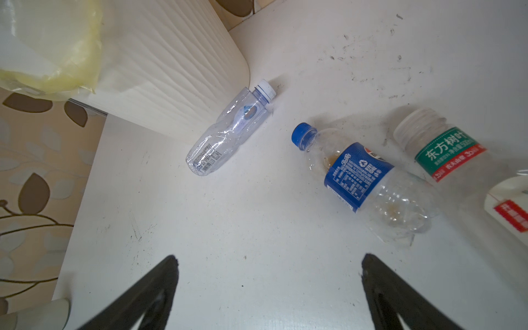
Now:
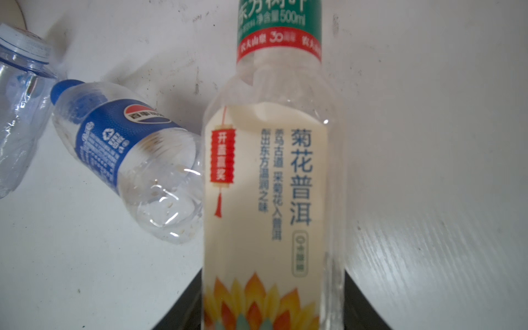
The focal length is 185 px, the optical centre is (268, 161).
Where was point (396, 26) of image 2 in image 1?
out of view
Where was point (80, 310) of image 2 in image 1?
[245, 275]
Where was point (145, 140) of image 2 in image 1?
[390, 171]
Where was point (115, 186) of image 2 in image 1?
[365, 196]
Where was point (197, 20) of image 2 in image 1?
[393, 98]
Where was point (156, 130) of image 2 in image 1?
[392, 166]
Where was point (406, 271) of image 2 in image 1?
out of view
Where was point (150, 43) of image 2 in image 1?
[348, 104]
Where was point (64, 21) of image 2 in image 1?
[279, 80]
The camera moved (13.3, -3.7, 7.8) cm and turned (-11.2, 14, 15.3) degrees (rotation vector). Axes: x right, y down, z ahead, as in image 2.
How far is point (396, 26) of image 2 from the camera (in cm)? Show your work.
Same point in image 1: out of view, so can't triangulate
Estimated depth ≈ 12.4 cm
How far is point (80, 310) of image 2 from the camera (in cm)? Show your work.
Same point in image 1: (245, 275)
Lens distortion: small, but non-square pixels can throw off triangulation
Estimated depth ≈ 19.3 cm
